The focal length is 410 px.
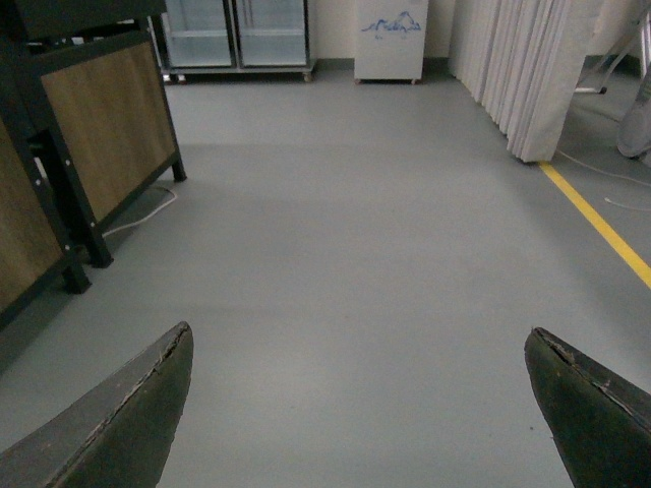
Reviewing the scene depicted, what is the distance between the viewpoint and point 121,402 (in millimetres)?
71

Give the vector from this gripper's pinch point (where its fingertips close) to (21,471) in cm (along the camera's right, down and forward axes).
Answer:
(-5.1, 0.9, -4.3)

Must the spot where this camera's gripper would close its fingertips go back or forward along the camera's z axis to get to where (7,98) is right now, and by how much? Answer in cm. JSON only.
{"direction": "forward", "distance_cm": 81.9}

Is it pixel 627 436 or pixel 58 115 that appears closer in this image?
pixel 627 436

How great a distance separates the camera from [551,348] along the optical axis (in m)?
0.089

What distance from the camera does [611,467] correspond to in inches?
2.90

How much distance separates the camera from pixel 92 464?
2.49 inches

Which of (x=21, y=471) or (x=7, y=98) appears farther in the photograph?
(x=7, y=98)

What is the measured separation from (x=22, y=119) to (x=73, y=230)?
33.1 cm

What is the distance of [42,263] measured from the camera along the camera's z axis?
1.014m

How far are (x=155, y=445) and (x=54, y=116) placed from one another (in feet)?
4.068

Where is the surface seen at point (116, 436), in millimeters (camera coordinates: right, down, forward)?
(-36, 32, 69)

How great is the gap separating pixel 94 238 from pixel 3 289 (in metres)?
0.304

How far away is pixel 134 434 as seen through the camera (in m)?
0.074

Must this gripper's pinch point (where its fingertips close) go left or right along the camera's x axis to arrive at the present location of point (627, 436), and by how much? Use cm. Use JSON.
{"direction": "right", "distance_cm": 4.5}

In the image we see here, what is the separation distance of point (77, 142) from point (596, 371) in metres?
1.332

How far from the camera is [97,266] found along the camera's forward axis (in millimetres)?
1221

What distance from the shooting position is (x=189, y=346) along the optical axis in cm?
9.7

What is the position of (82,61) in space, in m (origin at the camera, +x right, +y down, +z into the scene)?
(-0.692, -0.535, 1.143)

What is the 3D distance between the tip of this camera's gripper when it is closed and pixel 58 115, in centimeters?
125.3

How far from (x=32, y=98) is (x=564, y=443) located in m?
1.251

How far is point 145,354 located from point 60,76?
128.2 centimetres

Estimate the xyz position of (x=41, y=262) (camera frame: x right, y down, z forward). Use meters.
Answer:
(-0.719, 0.035, 1.014)

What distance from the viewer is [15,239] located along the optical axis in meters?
0.942
